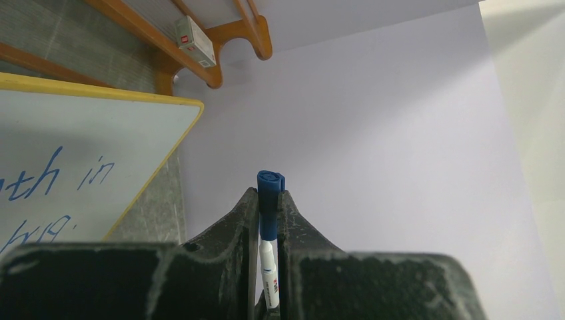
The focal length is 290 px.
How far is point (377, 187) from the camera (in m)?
0.73
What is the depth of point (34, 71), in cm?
40.0
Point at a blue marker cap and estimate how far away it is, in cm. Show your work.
Position in the image: (269, 179)
Edge pixels: (271, 171), (271, 240)
Apparent size = 240 - 171 = 69 px
True size ≈ 3.4 cm
Distance = focal length · true size / apparent size = 290 · 3.4 / 69 = 14.3 cm
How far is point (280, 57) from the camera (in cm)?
84.3
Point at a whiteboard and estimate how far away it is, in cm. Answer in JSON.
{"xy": [88, 143], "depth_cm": 20.8}
